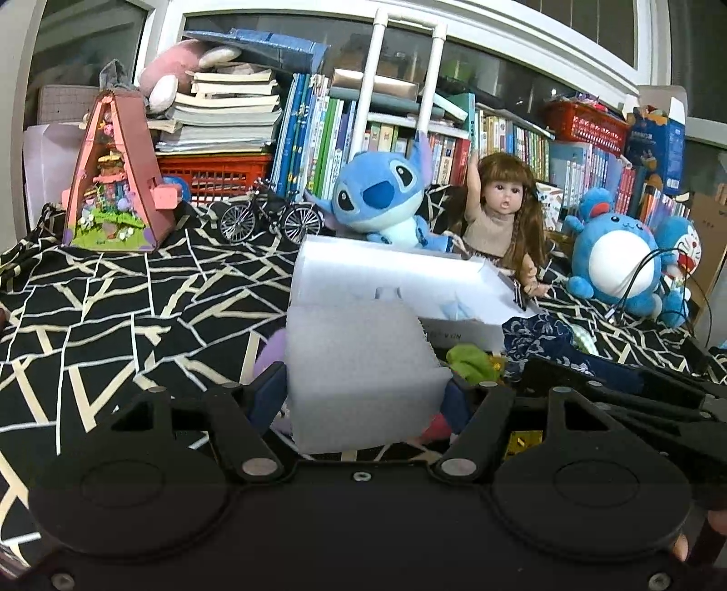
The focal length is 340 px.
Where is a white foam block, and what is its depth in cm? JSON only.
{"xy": [367, 380], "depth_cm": 11.7}
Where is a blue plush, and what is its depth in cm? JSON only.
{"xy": [380, 187], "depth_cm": 48.4}
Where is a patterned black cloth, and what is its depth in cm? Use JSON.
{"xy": [97, 329], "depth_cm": 25.5}
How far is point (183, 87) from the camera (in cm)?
48.2
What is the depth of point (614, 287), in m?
0.51
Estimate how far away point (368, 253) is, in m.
0.52
